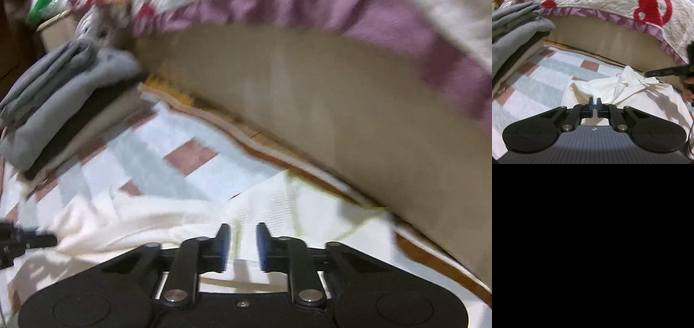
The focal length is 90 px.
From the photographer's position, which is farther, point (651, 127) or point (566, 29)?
point (566, 29)

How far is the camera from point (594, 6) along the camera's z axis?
0.318 meters

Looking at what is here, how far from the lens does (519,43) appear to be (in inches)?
7.65

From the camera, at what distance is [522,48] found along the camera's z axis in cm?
24.4

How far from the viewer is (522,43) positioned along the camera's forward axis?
20.8 centimetres

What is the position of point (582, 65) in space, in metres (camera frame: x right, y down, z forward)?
(-0.043, -0.054, 0.374)

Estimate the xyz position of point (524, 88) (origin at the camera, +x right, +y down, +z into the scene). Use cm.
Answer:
(-20.1, 2.7, 22.1)

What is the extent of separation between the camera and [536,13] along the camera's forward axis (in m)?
0.211

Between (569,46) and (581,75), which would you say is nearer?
(581,75)

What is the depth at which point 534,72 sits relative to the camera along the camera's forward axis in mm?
278

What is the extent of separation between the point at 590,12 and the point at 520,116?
0.447 metres

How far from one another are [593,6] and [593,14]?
4.1 cm

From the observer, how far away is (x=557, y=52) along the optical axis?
406 millimetres

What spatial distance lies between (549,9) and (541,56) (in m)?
0.275

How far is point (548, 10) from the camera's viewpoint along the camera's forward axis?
36.9cm

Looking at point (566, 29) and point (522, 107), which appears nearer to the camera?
point (522, 107)

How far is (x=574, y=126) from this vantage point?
0.207ft

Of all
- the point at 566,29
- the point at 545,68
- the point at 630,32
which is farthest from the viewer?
the point at 566,29

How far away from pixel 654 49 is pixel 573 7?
16.96 inches

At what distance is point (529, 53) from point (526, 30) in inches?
4.69

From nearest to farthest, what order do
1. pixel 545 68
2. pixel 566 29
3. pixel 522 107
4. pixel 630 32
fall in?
pixel 522 107 < pixel 545 68 < pixel 630 32 < pixel 566 29

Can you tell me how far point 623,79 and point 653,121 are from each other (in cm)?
27.0

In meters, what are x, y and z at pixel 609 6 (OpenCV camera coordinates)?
(0.066, -0.309, 0.313)
